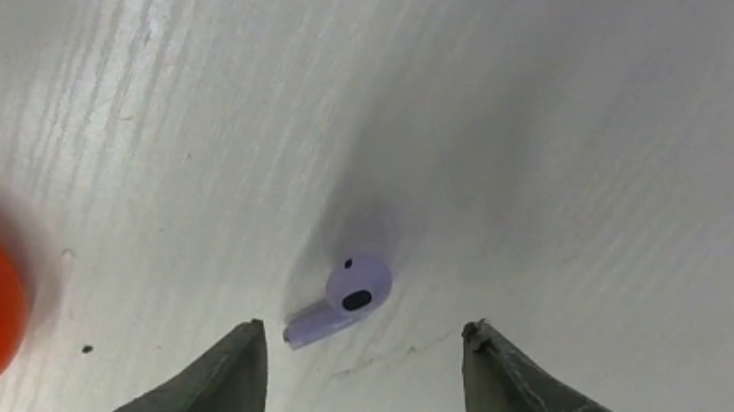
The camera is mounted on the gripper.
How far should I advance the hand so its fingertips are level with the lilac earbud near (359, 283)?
0.9 centimetres.
